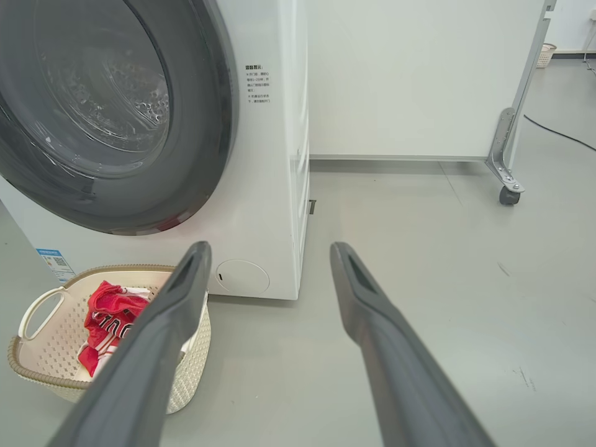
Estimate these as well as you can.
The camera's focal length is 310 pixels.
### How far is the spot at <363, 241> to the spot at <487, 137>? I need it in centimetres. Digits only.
53.4

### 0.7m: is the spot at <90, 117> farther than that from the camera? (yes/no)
no

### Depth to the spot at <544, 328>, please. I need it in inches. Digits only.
24.1

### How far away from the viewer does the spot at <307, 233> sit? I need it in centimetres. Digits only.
85.5

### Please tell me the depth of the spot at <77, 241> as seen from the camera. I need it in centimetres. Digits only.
56.7

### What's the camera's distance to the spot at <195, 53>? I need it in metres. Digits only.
0.325

